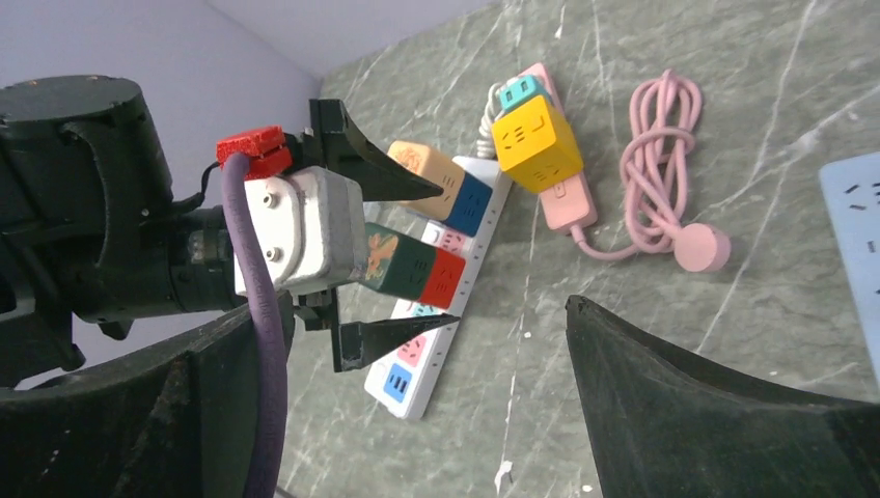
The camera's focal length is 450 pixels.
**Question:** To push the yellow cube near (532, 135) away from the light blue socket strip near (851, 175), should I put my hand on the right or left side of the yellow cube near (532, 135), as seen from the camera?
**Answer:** right

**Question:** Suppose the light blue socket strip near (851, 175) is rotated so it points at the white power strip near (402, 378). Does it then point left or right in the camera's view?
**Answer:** left

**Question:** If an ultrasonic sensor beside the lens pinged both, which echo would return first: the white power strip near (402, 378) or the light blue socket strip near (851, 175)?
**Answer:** the light blue socket strip

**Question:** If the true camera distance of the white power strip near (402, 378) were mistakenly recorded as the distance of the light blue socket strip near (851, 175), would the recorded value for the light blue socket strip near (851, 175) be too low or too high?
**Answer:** too high

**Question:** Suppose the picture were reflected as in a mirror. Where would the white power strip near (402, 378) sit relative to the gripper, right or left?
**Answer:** right

